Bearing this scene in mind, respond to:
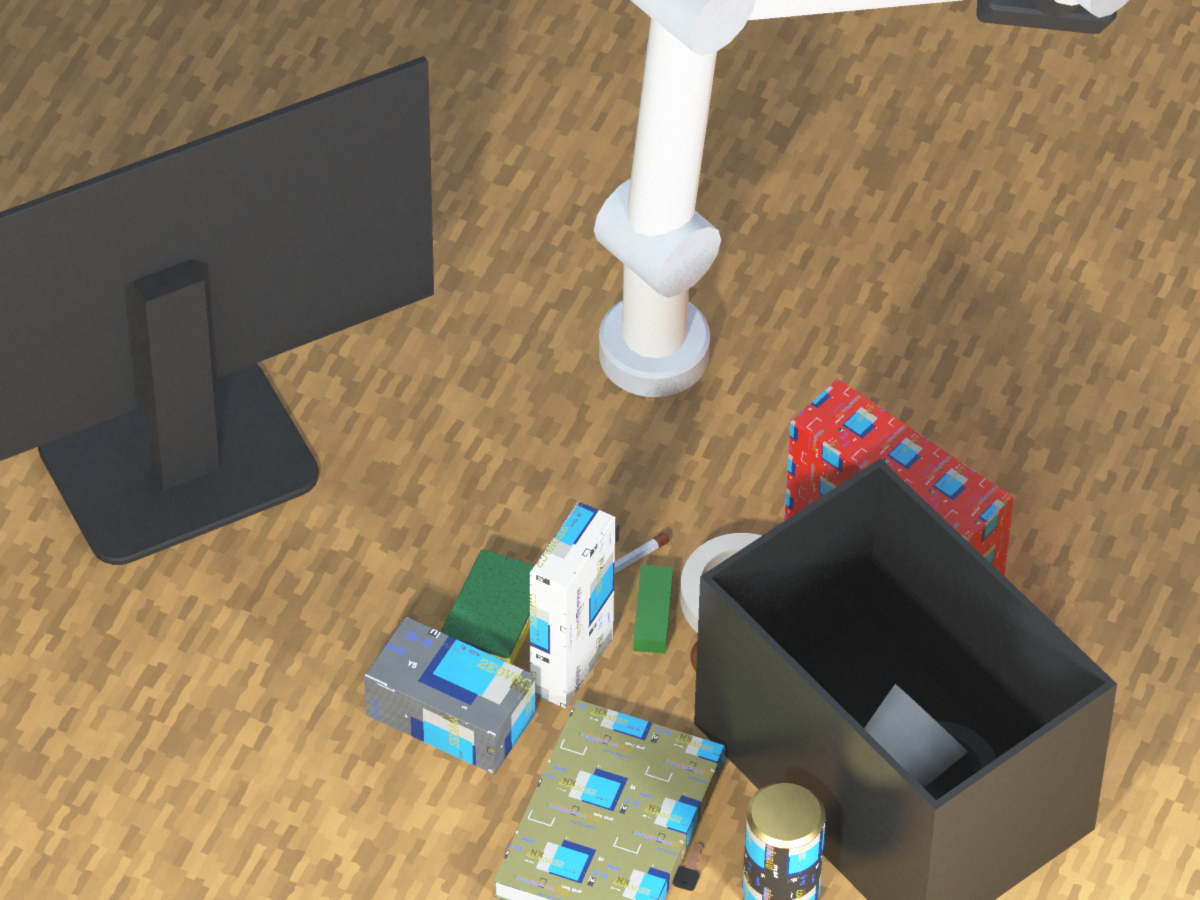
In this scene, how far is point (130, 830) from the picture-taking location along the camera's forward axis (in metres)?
4.489

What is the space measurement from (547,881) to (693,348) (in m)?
0.584

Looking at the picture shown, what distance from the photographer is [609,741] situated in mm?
4520

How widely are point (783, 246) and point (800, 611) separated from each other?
48.2cm

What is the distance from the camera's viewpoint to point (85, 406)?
4.597m

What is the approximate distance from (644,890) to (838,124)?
35.42 inches

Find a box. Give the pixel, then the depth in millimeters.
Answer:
[450, 695], 4503 millimeters

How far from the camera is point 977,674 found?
4513mm

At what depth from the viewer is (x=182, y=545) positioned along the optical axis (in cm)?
467.4

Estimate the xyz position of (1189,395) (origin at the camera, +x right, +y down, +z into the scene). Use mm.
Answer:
(540, -50, 4787)

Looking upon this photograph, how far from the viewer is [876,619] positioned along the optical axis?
462.0 cm

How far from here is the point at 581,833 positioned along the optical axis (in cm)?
446.3

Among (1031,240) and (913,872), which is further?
(1031,240)

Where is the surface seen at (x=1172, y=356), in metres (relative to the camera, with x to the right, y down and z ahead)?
(0.528, -0.086, 4.814)

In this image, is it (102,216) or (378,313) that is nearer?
(102,216)

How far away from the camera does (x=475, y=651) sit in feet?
14.867

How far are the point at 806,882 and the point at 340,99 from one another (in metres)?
0.773

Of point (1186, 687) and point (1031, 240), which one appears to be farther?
point (1031, 240)

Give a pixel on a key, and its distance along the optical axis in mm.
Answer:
(689, 871), 4465 mm
